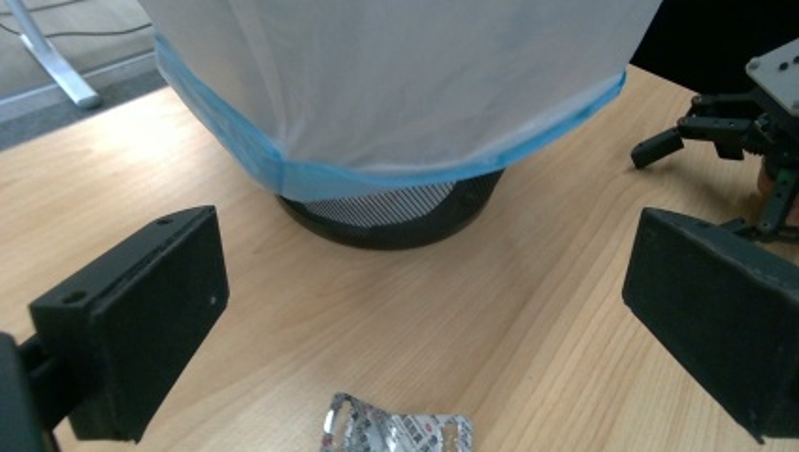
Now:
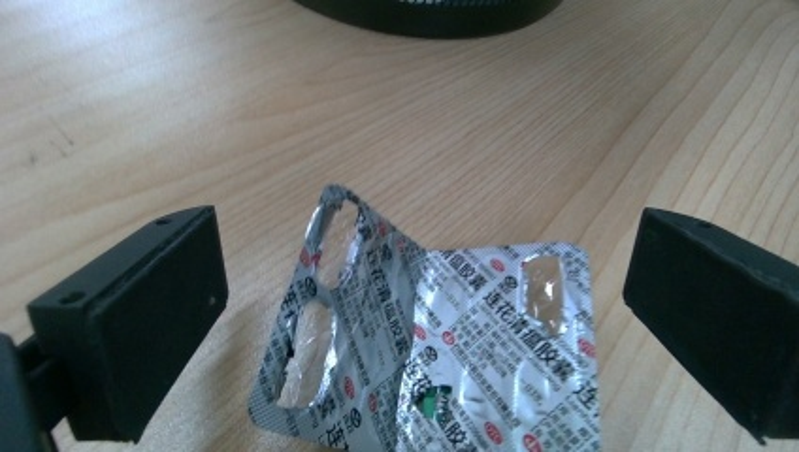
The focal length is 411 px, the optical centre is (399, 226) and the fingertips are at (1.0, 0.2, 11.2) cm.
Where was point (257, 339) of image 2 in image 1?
out of view
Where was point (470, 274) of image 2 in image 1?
[414, 432]
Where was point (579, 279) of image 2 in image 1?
[466, 440]
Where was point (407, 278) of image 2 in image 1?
[380, 436]
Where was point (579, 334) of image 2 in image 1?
out of view
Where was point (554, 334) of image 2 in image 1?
out of view
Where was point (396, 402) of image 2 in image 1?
out of view
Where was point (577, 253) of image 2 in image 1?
[467, 423]
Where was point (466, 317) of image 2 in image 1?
out of view
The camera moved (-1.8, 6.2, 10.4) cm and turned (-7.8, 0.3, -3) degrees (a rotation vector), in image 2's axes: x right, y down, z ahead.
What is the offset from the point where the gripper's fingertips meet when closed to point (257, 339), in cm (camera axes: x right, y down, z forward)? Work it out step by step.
In image 1: out of view, so can't triangulate
Estimated depth ≈ 11.0 cm
Right of the camera = (x - centre x) * depth / focal length = (257 - 399) * 11.0 / 411 = -3.8 cm
Down from the camera = (y - centre y) * depth / focal length = (339 - 226) * 11.0 / 411 = 3.0 cm
Offset = (right, down, depth) - fingertips = (-3.8, 3.0, 11.0) - (1.0, 0.2, 11.2) = (-4.8, 2.8, -0.2) cm
Would closing now pinch that exact spot? no
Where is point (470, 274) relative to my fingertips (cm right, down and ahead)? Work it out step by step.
In image 1: (414, 432)
Lens distortion: small
Corrected for the turn = (414, 432) rotated by (7.8, -0.3, 3) degrees = (402, 366)
Disparity in y = 366 - 274 = 92 px
Pixels from centre = 366 - 226 = 140 px
Depth = (focal length * move down - pixels from centre * move ahead) / disparity = (411 * 6.2 - 140 * 10.4) / 92 = (2548.2 - 1456) / 92 = 1092.2 / 92 = 11.9 cm
Right of the camera = (x - centre x) * depth / focal length = (470 - 399) * 11.9 / 411 = 2.1 cm
Down from the camera = (y - centre y) * depth / focal length = (274 - 226) * 11.9 / 411 = 1.4 cm
Offset = (right, down, depth) - fingertips = (2.1, 1.4, 11.9) - (1.0, 0.2, 11.2) = (1.1, 1.2, 0.7) cm
Would closing now pinch that exact spot? maybe
